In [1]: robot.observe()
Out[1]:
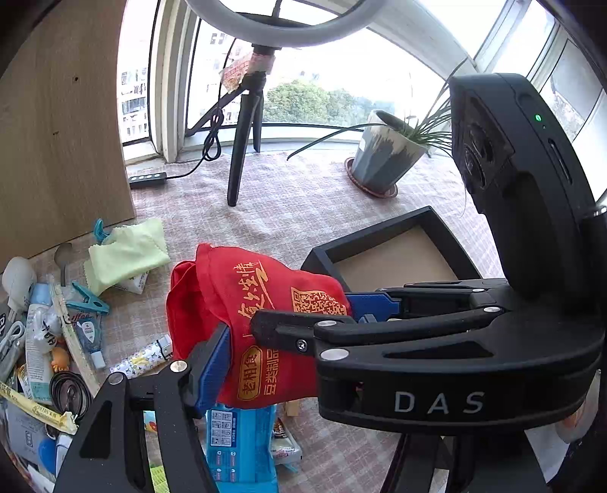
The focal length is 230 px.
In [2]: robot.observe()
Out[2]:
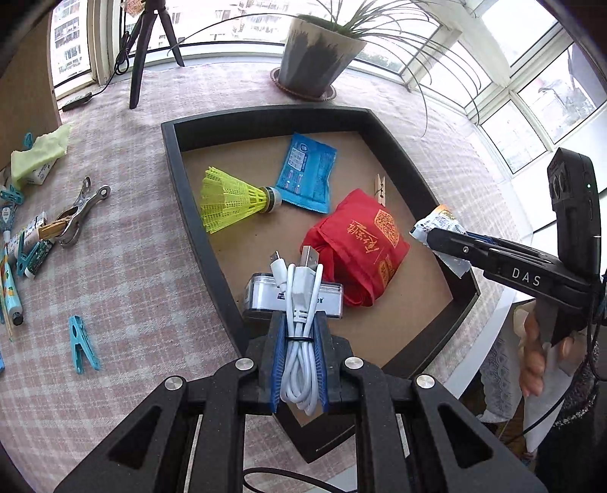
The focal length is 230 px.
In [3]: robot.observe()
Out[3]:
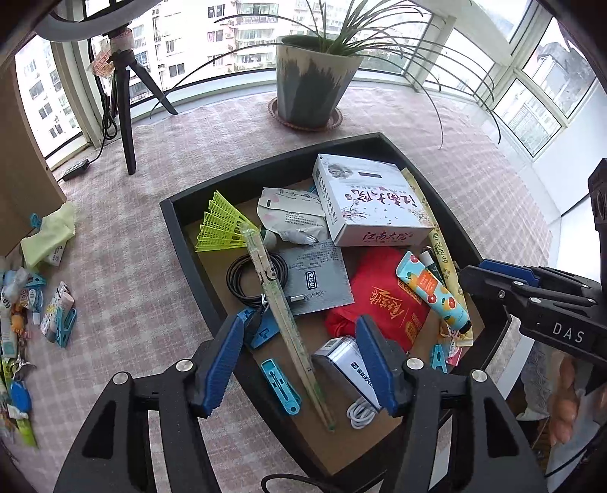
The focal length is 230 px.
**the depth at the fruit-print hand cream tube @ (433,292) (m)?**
0.204

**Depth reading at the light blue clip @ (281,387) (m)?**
0.178

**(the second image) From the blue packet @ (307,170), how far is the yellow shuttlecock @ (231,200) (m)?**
0.115

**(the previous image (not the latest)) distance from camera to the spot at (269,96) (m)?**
0.307

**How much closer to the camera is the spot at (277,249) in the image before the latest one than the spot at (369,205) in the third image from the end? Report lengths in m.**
0.178

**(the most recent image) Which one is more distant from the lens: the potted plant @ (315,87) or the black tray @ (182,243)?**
potted plant

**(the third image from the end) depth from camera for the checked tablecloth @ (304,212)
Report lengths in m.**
0.336

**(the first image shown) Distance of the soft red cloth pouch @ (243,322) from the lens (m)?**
0.104

